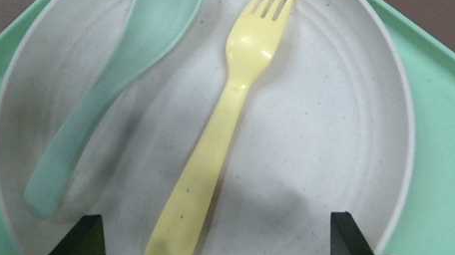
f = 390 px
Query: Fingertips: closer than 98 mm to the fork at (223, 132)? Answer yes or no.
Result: yes
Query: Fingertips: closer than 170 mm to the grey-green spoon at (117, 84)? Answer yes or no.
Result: yes
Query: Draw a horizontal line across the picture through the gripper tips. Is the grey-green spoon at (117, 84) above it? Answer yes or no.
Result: yes
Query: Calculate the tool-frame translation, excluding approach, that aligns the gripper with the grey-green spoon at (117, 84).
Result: left: 50 mm; up: 57 mm
